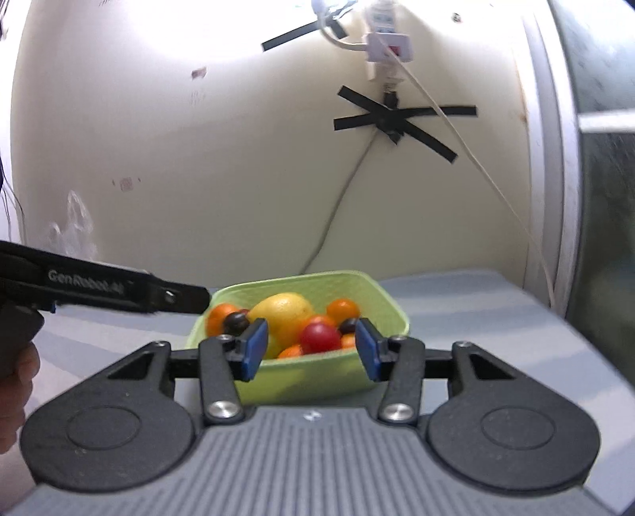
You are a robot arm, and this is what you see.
| direct distance the red tomato near (320, 337)–the green basket near (391, 314) (inches) | 3.0 |
| depth diff pixel (185, 215) - pixel (240, 482) (inches) | 18.0 |
| the green basket near (391, 314) z distance from camera (inches) | 9.4 |
| camera proximity the red tomato near (320, 337) vs pixel (430, 336) | red tomato near (320, 337) |
| deeper object, pixel (86, 249) vs pixel (423, 193) | pixel (86, 249) |
| distance from camera to pixel (426, 306) (inches) | 13.7 |
| distance camera to pixel (109, 106) (inches) | 17.8 |
| Distance (pixel (185, 215), pixel (423, 193)) (inches) | 15.9 |
